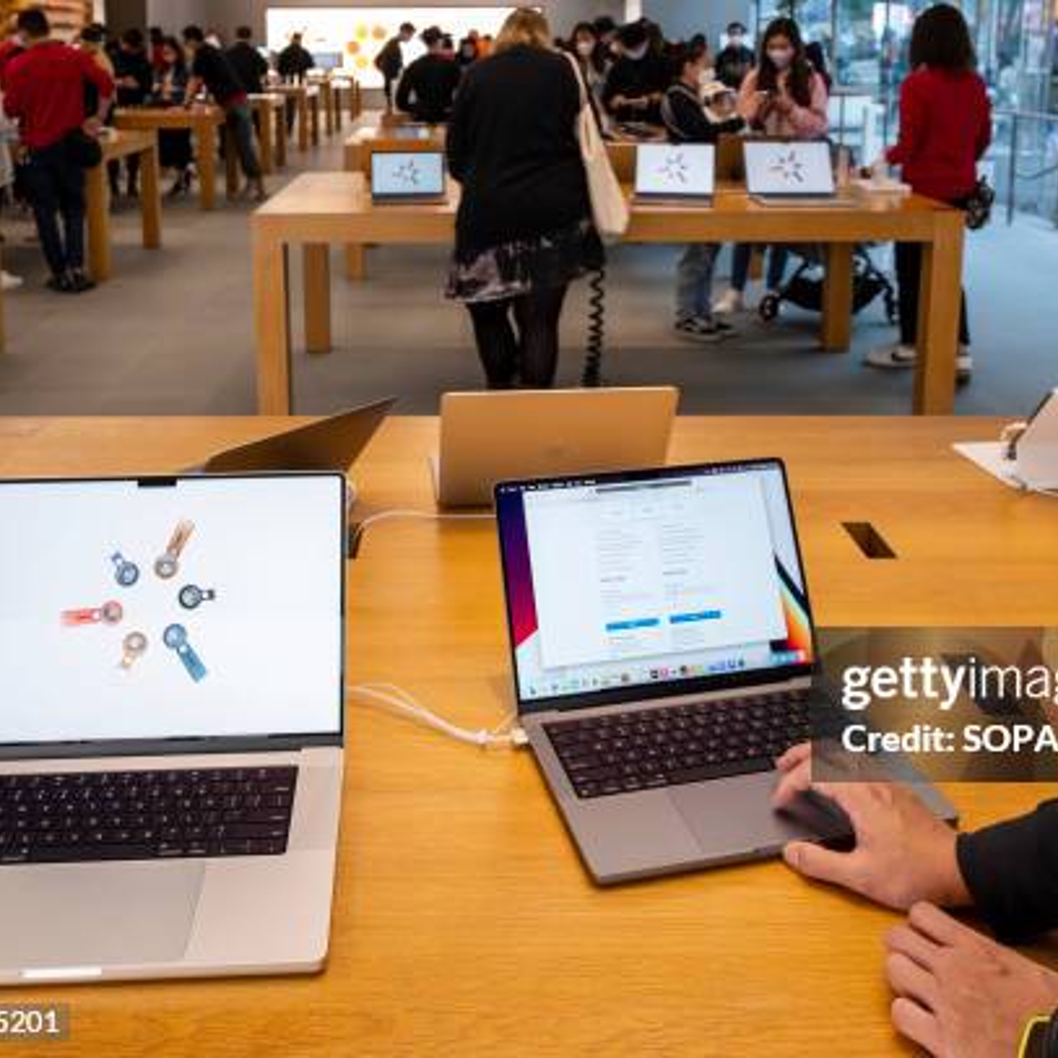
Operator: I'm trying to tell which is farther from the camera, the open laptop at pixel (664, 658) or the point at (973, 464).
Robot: The point at (973, 464).
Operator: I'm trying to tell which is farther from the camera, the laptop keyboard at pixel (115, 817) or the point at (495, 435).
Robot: The point at (495, 435).
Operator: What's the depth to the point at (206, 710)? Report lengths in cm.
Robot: About 213 cm from the camera.
